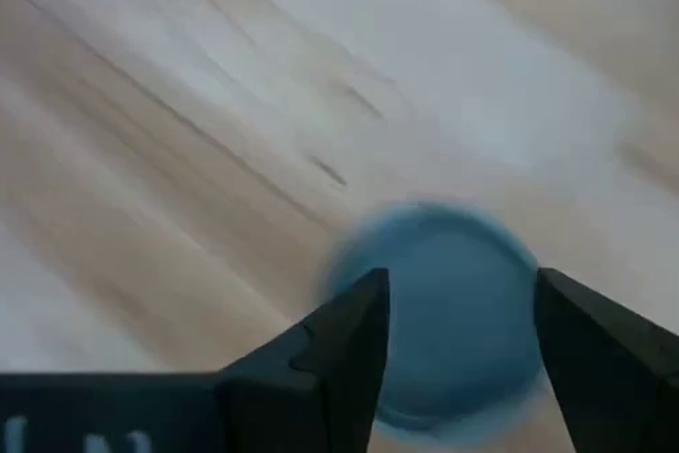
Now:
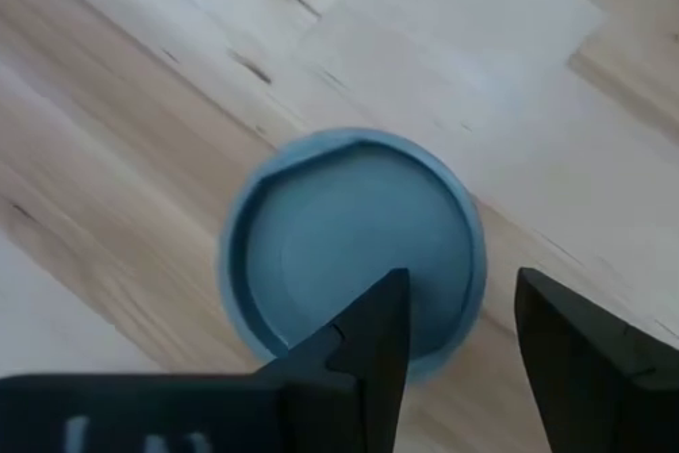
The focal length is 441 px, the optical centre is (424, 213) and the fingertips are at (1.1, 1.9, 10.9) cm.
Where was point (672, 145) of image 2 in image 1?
out of view
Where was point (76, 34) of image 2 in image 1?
[159, 135]
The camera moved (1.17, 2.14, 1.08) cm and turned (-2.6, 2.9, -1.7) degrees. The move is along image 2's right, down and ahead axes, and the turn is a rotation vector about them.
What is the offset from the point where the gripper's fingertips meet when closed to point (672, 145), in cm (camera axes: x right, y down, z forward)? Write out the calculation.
In image 1: out of view, so can't triangulate
Depth by eye ≈ 13.3 cm
Right of the camera = (x - centre x) · depth / focal length = (672 - 424) · 13.3 / 441 = 7.5 cm
Down from the camera = (y - centre y) · depth / focal length = (145 - 213) · 13.3 / 441 = -2.1 cm
Offset = (right, down, depth) - fingertips = (7.5, -2.1, 13.3) - (1.1, 1.9, 10.9) = (6.4, -4.0, 2.4) cm
Is that point where the fingertips would close? no
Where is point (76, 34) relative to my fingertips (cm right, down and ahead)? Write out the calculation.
In image 1: (159, 135)
Lens distortion: small
Corrected for the turn = (159, 135) rotated by (2.6, -2.9, 1.7) degrees = (128, 103)
Disparity in y = 103 - 34 = 69 px
Pixels from centre = 103 - 213 = -110 px
Depth = (focal length · move down - pixels from centre · move ahead) / disparity = (441 · 2.14 - (-110) · 1.08) / 69 = (943.74 - (-118.8)) / 69 = 1062.54 / 69 = 15.4 cm
Right of the camera ≈ -12.4 cm
Down from the camera ≈ -6.3 cm
Offset = (right, down, depth) - fingertips = (-12.4, -6.3, 15.4) - (1.1, 1.9, 10.9) = (-13.5, -8.2, 4.5) cm
Is that point where the fingertips would close? no
